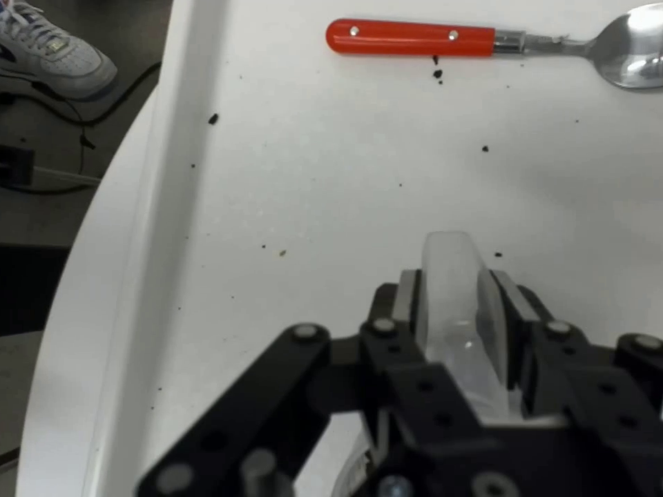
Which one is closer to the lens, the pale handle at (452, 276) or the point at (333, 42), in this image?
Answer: The pale handle at (452, 276)
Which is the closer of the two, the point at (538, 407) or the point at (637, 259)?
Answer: The point at (538, 407)
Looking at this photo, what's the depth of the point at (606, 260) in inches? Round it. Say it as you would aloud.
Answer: Nine inches
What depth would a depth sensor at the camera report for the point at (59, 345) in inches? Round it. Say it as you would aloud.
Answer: Twelve inches
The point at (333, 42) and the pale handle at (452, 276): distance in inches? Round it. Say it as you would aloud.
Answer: Six inches
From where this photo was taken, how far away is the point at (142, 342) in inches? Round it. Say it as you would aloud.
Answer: Eleven inches
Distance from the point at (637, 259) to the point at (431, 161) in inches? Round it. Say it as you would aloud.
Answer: Four inches
